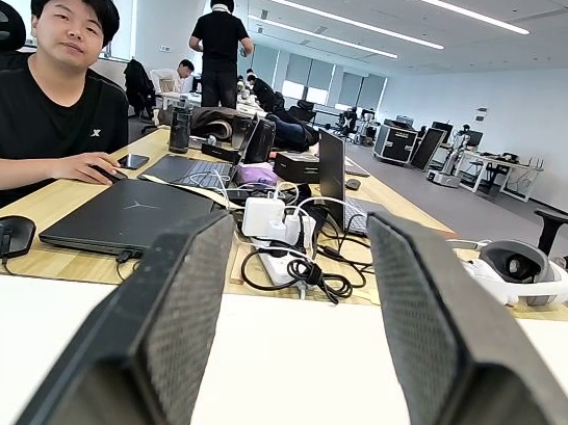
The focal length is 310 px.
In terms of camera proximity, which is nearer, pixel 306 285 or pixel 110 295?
pixel 110 295

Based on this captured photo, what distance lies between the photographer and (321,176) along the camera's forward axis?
1.070 m

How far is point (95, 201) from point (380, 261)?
2.301 feet

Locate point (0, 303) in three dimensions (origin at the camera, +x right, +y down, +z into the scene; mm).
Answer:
(-329, 107, 385)

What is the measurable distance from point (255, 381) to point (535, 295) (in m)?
0.611

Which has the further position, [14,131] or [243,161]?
[243,161]

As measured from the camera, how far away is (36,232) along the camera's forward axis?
1.816ft

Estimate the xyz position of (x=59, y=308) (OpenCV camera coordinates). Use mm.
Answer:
(-269, 115, 398)

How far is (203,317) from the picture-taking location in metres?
0.078

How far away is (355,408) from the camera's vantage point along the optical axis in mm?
340

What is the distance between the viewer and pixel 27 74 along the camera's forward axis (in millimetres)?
823

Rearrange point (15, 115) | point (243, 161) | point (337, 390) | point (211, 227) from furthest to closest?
1. point (243, 161)
2. point (15, 115)
3. point (337, 390)
4. point (211, 227)

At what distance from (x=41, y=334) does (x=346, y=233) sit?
64.3cm

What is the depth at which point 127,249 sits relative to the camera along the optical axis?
0.528m

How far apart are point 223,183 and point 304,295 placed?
1.810ft

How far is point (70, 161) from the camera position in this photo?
798mm

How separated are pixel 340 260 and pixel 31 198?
64.2 cm

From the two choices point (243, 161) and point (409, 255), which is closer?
point (409, 255)

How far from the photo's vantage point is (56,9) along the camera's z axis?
2.605 ft

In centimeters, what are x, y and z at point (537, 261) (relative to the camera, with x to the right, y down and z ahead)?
(54.8, 10.6, 65.5)

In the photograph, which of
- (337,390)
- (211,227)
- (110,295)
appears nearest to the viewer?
(110,295)

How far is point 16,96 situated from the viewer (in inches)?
31.58

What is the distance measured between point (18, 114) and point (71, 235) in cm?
50.4
